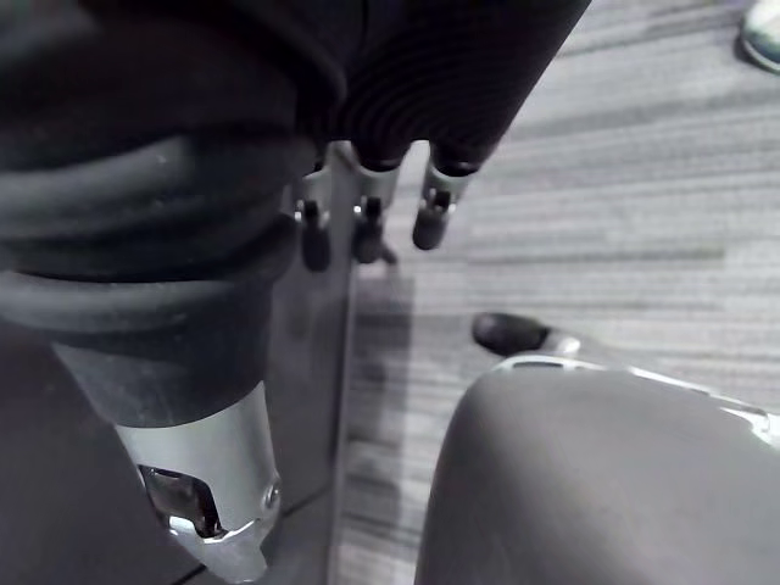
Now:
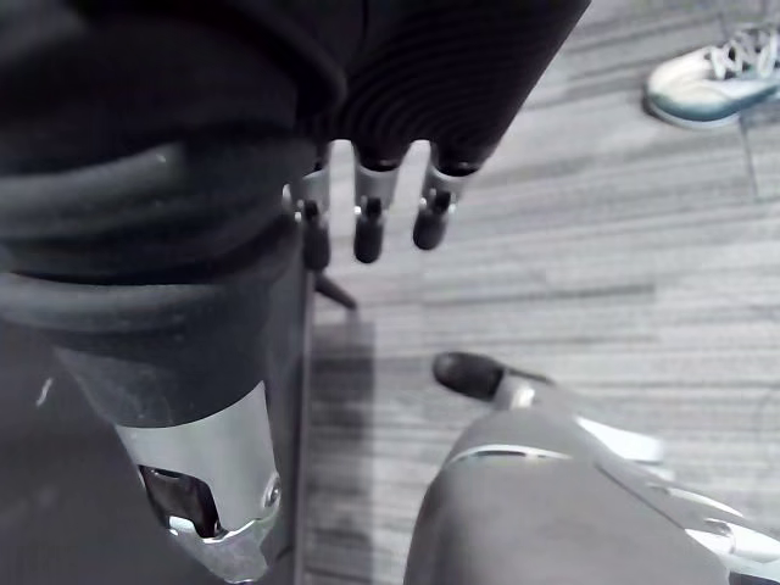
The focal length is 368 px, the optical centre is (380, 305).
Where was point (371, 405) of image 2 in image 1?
[407, 362]
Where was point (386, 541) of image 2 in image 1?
[414, 491]
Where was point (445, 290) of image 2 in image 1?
[492, 247]
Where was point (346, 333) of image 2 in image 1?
[386, 288]
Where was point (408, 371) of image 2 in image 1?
[447, 329]
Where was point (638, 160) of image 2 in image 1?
[721, 110]
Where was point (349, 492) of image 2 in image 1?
[381, 444]
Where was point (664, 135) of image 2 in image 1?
[752, 84]
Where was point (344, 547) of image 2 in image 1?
[374, 494]
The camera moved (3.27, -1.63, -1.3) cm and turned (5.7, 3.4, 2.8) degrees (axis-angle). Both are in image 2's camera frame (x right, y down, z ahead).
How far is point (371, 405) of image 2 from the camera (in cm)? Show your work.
Match in image 1: (407, 362)
Lens distortion: small
With the camera's turn undone = (407, 362) rotated by (-5.7, -3.4, -2.8) degrees = (389, 399)
Shift in x = 389 - 371 = 18 px
Pixels from centre = 389 - 380 = 9 px
Depth = (focal length * move right - pixels from centre * move ahead) / shift = (368 * 3.27 - 9 * (-1.3)) / 18 = (1203.36 - (-11.7)) / 18 = 1215.06 / 18 = 67.5 cm
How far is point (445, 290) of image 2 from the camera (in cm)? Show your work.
Match in image 1: (492, 247)
Lens distortion: small
With the camera's turn undone = (492, 247) rotated by (-5.7, -3.4, -2.8) degrees = (465, 280)
Shift in x = 465 - 445 = 20 px
Pixels from centre = 465 - 380 = 85 px
Depth = (focal length * move right - pixels from centre * move ahead) / shift = (368 * 3.27 - 85 * (-1.3)) / 20 = (1203.36 - (-110.5)) / 20 = 1313.86 / 20 = 65.7 cm
